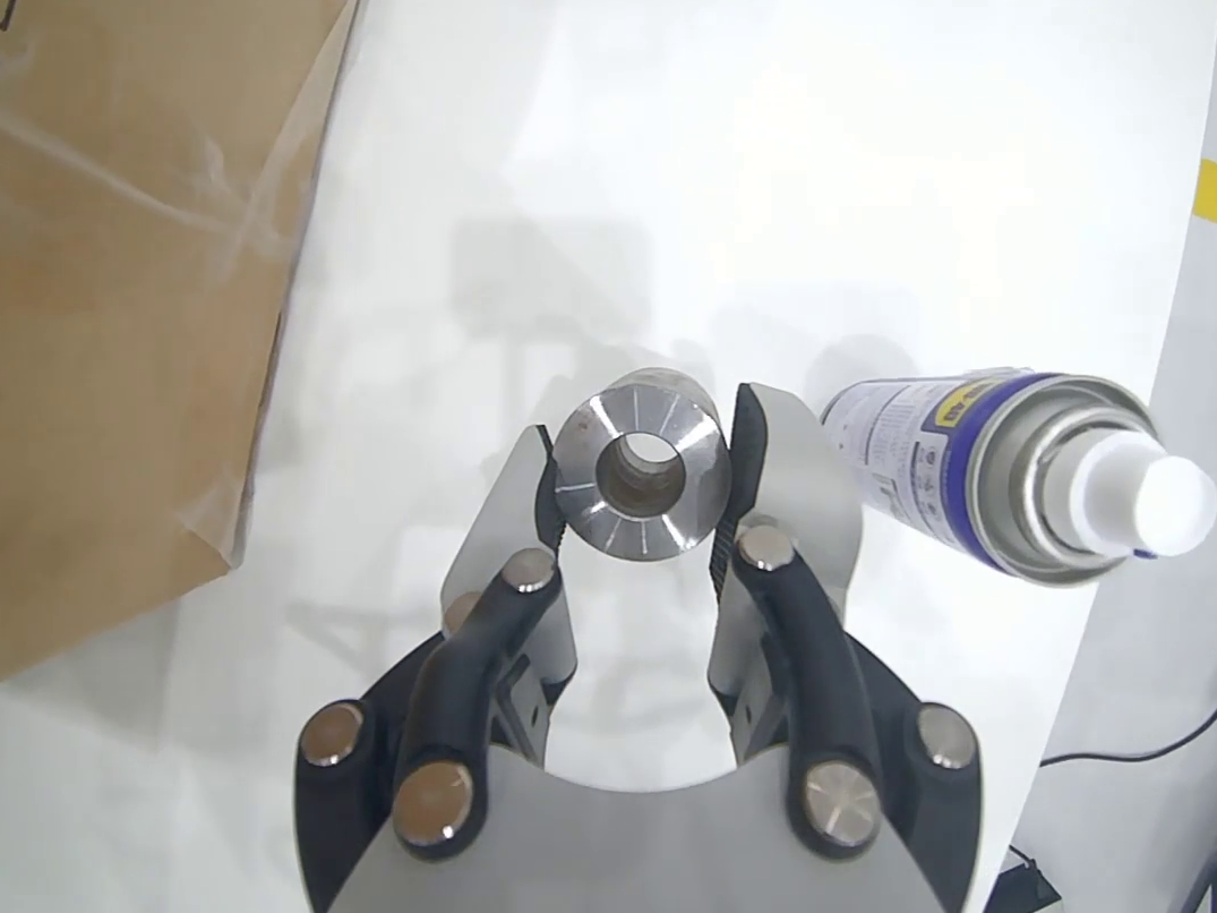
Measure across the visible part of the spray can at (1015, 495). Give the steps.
True size ~ 4.3 cm
Endpoints: (1008, 575), (1027, 370)
Size in the image = sqrt((1027 - 1008)**2 + (575 - 370)**2) = 206 px
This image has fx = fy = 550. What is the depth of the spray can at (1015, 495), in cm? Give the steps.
Depth = focal length * true size / size in the image = 550 * 4.3 / 206 = 11.5 cm
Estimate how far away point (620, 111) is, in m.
0.188
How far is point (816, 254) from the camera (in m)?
0.194
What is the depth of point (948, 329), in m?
0.197
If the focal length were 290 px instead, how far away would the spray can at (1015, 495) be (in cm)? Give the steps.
Depth = focal length * true size / size in the image = 290 * 4.3 / 206 = 6.1 cm
